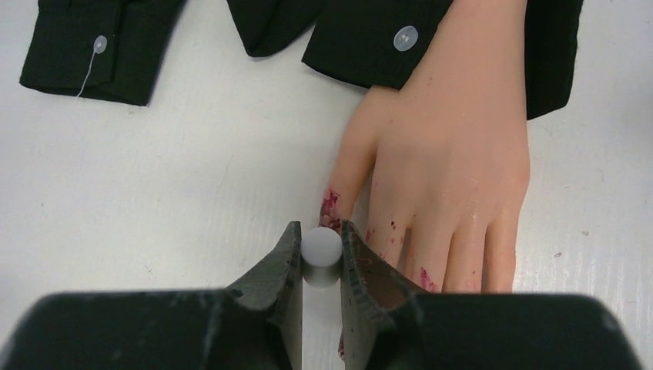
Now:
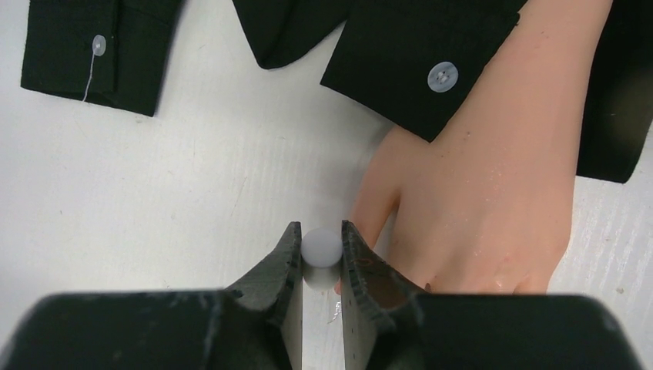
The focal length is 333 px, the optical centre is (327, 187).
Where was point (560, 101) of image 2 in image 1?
[503, 48]
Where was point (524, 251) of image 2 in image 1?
[492, 180]
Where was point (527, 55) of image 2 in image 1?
[471, 12]
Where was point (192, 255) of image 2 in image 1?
[176, 236]
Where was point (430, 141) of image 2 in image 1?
[399, 89]
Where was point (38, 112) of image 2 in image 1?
[31, 110]
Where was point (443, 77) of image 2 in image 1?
[405, 38]
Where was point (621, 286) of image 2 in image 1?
[585, 228]
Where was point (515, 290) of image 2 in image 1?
[490, 223]
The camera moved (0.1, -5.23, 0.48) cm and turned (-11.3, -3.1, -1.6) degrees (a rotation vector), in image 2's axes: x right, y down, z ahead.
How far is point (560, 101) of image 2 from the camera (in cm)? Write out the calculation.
Match in image 1: (503, 48)
Lens distortion: small
With the camera's turn undone = (503, 48) rotated by (11.3, 3.1, 1.6) degrees = (554, -38)
Disparity in y = -38 − 101 = -139 px
Pixels from centre = -38 − 187 = -225 px
Depth = (focal length × move down − pixels from centre × move ahead) / disparity = (333 × (-5.23) − (-225) × 0.48) / (-139) = (-1741.59 − (-108)) / (-139) = -1633.59 / (-139) = 11.8 cm
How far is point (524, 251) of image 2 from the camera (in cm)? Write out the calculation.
Match in image 1: (492, 180)
Lens distortion: small
With the camera's turn undone = (492, 180) rotated by (11.3, 3.1, 1.6) degrees = (520, 117)
Disparity in y = 117 − 251 = -134 px
Pixels from centre = 117 − 187 = -70 px
Depth = (focal length × move down − pixels from centre × move ahead) / disparity = (333 × (-5.23) − (-70) × 0.48) / (-134) = (-1741.59 − (-33.6)) / (-134) = -1707.99 / (-134) = 12.7 cm
